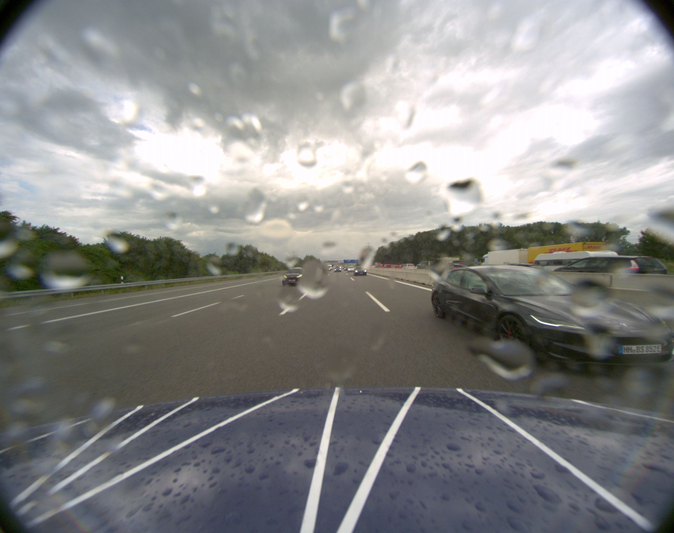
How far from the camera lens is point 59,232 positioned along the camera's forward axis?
25.9m

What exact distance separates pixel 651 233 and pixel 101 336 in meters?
73.0

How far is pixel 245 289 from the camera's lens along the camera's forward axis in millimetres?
19571

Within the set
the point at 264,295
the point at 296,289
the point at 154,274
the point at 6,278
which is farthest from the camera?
the point at 154,274

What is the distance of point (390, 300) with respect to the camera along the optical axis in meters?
10.9

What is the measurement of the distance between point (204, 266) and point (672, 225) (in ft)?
283

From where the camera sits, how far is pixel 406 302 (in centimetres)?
959

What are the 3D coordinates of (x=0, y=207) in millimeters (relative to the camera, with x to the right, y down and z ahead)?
(-31457, -5741, 22028)

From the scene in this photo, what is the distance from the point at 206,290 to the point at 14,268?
16430mm

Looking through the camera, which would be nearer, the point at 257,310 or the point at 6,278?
the point at 257,310

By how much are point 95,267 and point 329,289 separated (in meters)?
28.8

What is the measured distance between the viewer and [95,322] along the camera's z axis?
8112 millimetres

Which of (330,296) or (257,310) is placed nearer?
(257,310)

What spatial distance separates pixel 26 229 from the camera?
24939mm

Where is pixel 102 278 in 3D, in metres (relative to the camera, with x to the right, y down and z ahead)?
(-28.39, 1.15, 28.46)

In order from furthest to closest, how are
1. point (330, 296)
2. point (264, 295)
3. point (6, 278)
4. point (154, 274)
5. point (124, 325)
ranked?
point (154, 274) > point (6, 278) > point (264, 295) > point (330, 296) > point (124, 325)

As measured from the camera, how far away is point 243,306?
10.5m

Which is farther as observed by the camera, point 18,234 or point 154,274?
point 154,274

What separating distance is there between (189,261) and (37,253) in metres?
20.1

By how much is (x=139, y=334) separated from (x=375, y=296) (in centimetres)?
949

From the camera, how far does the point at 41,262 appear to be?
21.8 m

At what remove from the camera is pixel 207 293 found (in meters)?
16.8

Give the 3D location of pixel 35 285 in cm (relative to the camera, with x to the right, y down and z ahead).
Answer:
(-2774, 153, 2166)
